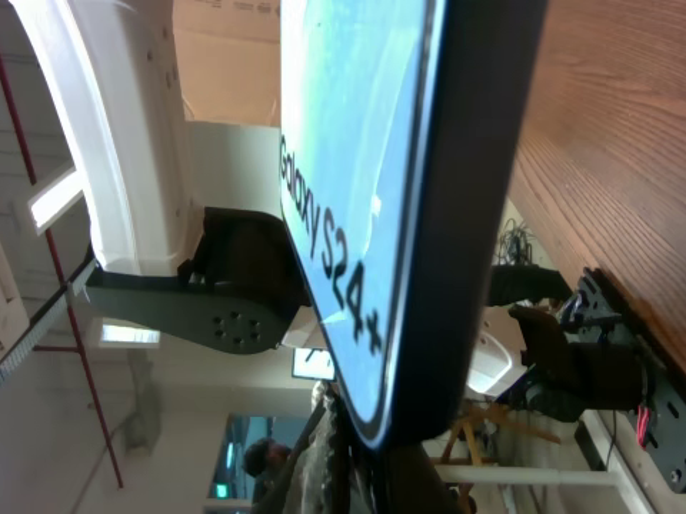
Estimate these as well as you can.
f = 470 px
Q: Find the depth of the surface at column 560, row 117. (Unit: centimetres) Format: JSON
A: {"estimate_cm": 63.5}
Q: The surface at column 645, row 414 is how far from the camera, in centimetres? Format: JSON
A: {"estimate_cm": 38.7}
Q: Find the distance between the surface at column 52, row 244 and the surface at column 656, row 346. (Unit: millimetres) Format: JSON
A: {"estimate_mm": 2915}
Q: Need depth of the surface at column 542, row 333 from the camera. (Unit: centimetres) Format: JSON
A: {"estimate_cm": 39.3}
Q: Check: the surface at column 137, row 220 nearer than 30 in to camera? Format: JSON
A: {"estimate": true}
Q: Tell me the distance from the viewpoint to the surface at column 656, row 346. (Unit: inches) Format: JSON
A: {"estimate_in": 16.4}
